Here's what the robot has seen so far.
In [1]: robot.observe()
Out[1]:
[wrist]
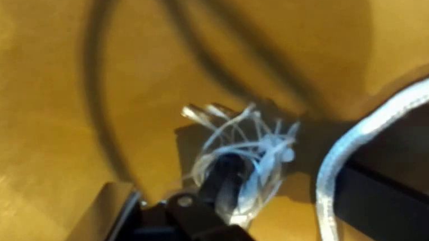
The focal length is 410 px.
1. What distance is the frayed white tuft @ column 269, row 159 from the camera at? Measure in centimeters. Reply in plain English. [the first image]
The frayed white tuft @ column 269, row 159 has a depth from the camera of 14.4 cm.
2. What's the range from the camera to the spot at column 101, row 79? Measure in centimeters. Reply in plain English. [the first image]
Seen from the camera, the spot at column 101, row 79 lies at a depth of 14.5 cm.
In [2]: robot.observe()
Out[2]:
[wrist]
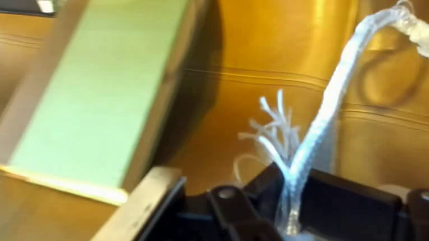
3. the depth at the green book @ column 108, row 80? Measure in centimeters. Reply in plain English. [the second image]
From where the picture was taken, the green book @ column 108, row 80 is about 33.9 cm away.
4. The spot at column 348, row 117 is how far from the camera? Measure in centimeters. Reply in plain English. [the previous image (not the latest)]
The spot at column 348, row 117 lies at roughly 13.6 cm from the camera.
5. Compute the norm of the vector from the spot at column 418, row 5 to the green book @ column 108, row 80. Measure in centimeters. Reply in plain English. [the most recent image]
Taking depth into account, the spot at column 418, row 5 and the green book @ column 108, row 80 are 24.9 cm apart.
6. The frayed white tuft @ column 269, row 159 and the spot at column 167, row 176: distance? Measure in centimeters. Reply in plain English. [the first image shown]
Measured in 3D, the distance from the frayed white tuft @ column 269, row 159 to the spot at column 167, row 176 is 4.0 cm.
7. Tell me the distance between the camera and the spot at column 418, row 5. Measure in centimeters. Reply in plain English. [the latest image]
From where the picture was taken, the spot at column 418, row 5 is about 31.7 cm away.
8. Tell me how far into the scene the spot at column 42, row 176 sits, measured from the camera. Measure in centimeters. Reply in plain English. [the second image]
The scene depth at the spot at column 42, row 176 is 31.3 cm.
